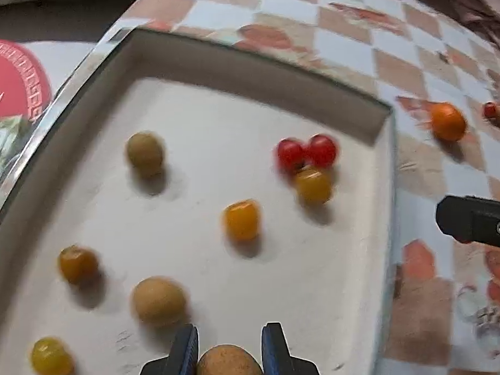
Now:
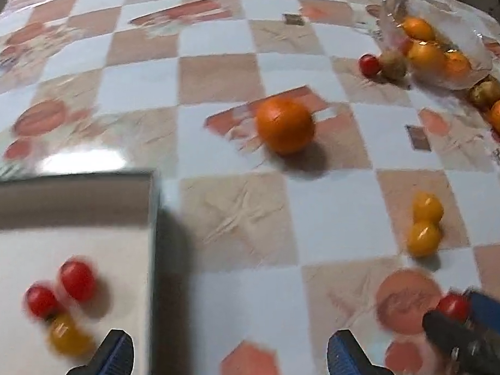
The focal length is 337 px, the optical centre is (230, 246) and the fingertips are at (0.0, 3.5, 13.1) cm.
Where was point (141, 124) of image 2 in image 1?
[352, 77]
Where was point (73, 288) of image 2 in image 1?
[320, 155]
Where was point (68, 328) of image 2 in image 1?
[325, 177]
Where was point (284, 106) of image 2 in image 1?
[453, 111]
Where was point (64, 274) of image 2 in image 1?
[315, 142]
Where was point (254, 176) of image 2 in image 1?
[424, 145]
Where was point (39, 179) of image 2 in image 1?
[293, 68]
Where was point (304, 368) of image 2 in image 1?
[448, 272]
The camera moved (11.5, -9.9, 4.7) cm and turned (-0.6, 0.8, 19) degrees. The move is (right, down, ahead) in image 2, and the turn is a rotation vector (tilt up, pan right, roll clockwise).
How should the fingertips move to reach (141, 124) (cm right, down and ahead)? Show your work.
Same point in image 1: (352, 77)
Lens distortion: too large to triangulate
Estimated depth ≈ 22.1 cm
Right of the camera ≈ -6.3 cm
Down from the camera ≈ -8.6 cm
Offset = (right, down, depth) − fingertips = (-6.3, -8.6, 22.1) − (0.0, 3.5, 13.1) = (-6.3, -12.1, 9.0) cm
Between the fingers? no
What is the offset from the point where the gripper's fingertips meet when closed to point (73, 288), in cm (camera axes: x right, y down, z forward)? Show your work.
Same point in image 1: (320, 155)
Lens distortion: too large to triangulate
Estimated depth ≈ 15.9 cm
Right of the camera ≈ -8.0 cm
Down from the camera ≈ 2.2 cm
Offset = (right, down, depth) − fingertips = (-8.0, 2.2, 15.9) − (0.0, 3.5, 13.1) = (-8.0, -1.3, 2.8) cm
Between the fingers? no
